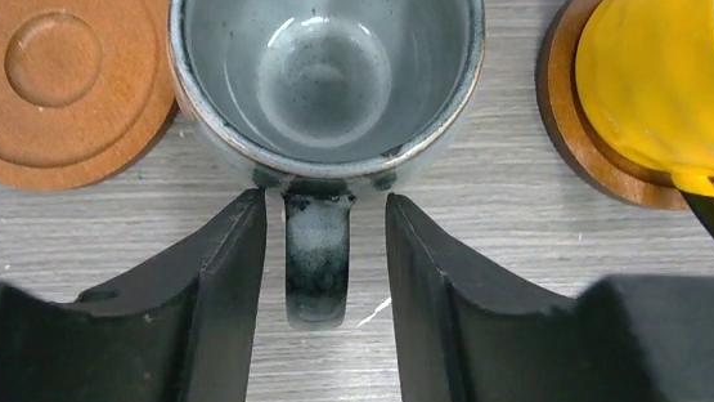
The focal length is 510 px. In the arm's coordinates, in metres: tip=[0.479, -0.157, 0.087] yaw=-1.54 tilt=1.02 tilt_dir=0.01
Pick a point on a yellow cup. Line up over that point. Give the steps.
Yellow cup: pixel (660, 45)
Spot straight below the gripper: (323, 202)
Gap right in the image ≈ 0.100 m
Gap up in the image ≈ 0.047 m
Image right, in the arm's axes = (cos(yaw), sin(yaw)) = (cos(-1.54), sin(-1.54)) = (0.031, -1.000)
Image up, in the arm's axes = (-sin(yaw), cos(yaw)) = (1.000, 0.031)
Move = gap right × image right + gap up × image up = 0.100 × (0.031, -1.000) + 0.047 × (1.000, 0.031) = (0.050, -0.099) m
New position = tip + move = (0.479, -0.157) + (0.050, -0.099) = (0.529, -0.256) m
Length of the move = √(0.050² + (-0.099)²) = 0.111 m
Lined up before the move (within 0.02 m)? 0.111 ≥ 0.02, so no
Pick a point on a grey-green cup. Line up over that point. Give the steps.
Grey-green cup: pixel (328, 17)
Spot straight below the gripper: (323, 202)
Gap right in the image ≈ 0.001 m
Gap up in the image ≈ 0.059 m
Image right, in the arm's axes = (cos(yaw), sin(yaw)) = (cos(-1.54), sin(-1.54)) = (0.031, -1.000)
Image up, in the arm's axes = (-sin(yaw), cos(yaw)) = (1.000, 0.031)
Move = gap right × image right + gap up × image up = 0.001 × (0.031, -1.000) + 0.059 × (1.000, 0.031) = (0.059, 0.001) m
New position = tip + move = (0.479, -0.157) + (0.059, 0.001) = (0.538, -0.156) m
Length of the move = √(0.059² + 0.001²) = 0.059 m
Lined up before the move (within 0.02 m)? 0.059 ≥ 0.02, so no
